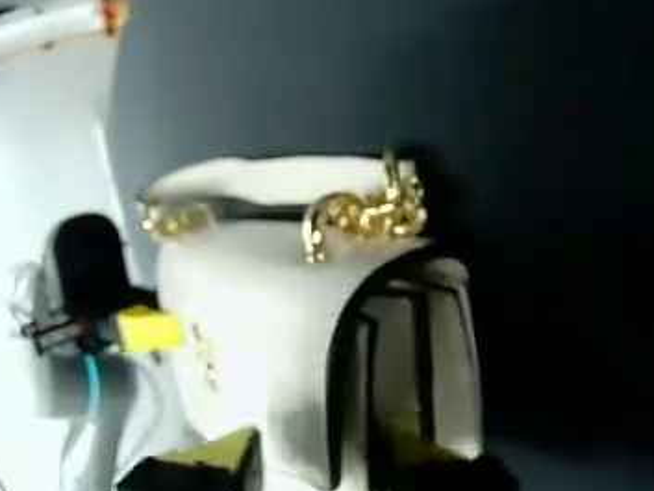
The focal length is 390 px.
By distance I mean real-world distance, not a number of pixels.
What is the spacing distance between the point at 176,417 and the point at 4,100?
2.635 metres

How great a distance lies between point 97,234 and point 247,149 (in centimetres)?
18.8

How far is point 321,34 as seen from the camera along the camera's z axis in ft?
0.405

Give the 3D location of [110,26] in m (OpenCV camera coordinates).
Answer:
(-1.621, -1.718, 2.342)

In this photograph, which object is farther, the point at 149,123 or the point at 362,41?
the point at 149,123

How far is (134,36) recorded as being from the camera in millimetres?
348

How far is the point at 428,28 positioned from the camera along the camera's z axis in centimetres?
9.0

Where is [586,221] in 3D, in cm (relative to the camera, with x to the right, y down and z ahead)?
(5.6, -0.6, 7.2)

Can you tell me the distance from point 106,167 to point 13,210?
0.711 meters

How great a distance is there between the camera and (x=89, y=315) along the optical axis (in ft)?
0.864

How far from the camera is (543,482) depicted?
9.2 cm

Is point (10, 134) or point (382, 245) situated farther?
point (10, 134)

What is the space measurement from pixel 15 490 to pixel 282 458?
308.7 centimetres

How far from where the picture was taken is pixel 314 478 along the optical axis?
8.9cm

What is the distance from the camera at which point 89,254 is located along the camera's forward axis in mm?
287

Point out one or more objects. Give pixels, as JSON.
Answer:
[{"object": "bag", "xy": [260, 319]}]

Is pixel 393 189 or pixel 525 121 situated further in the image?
pixel 393 189

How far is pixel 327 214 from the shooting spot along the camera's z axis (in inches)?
4.22
